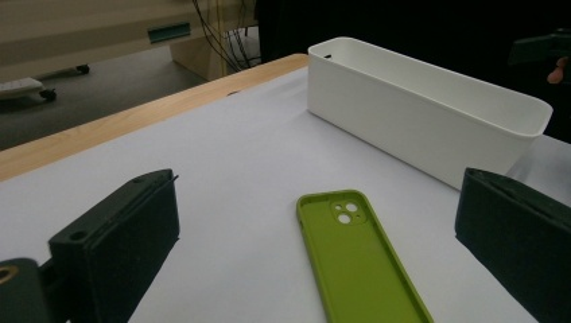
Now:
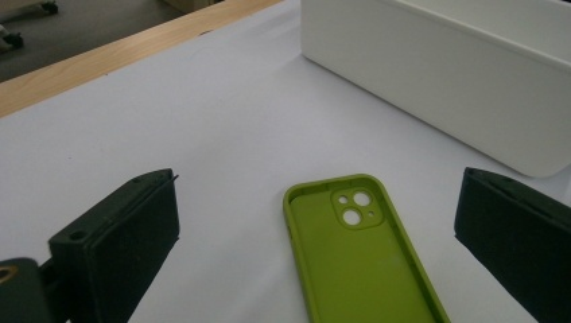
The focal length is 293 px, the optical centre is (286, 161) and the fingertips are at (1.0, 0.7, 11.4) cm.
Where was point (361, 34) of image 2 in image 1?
[350, 96]
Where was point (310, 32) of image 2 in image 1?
[314, 94]
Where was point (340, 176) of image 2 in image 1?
[336, 190]
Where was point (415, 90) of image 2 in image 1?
[390, 135]
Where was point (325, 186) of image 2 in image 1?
[325, 197]
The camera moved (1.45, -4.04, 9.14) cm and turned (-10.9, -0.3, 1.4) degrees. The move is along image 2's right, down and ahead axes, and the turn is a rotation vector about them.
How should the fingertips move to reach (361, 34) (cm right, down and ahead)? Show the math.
In image 1: (350, 96)
Lens distortion: small
With the camera's turn undone = (350, 96) rotated by (10.9, 0.3, -1.4) degrees = (353, 32)
Disparity in x = 353 - 361 = -8 px, too small to triangulate
Depth by eye ≈ 25.8 cm
Right of the camera ≈ 6.7 cm
Down from the camera ≈ -11.3 cm
Offset = (right, down, depth) - fingertips = (6.7, -11.3, 25.8) - (1.0, 0.7, 11.4) = (5.7, -12.0, 14.4) cm
Would closing now pinch that exact spot? no
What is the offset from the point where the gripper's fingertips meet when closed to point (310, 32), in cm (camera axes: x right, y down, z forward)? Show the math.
In image 1: (314, 94)
Lens distortion: small
With the camera's turn undone = (314, 94) rotated by (10.9, 0.3, -1.4) degrees = (315, 31)
Disparity in x = 315 - 310 = 5 px, too small to triangulate
Depth by eye ≈ 29.9 cm
Right of the camera = (x - centre x) · depth / focal length = (310 - 286) · 29.9 / 293 = 2.4 cm
Down from the camera = (y - centre y) · depth / focal length = (32 - 161) · 29.9 / 293 = -13.2 cm
Offset = (right, down, depth) - fingertips = (2.4, -13.2, 29.9) - (1.0, 0.7, 11.4) = (1.4, -13.9, 18.5) cm
Would closing now pinch that exact spot? no
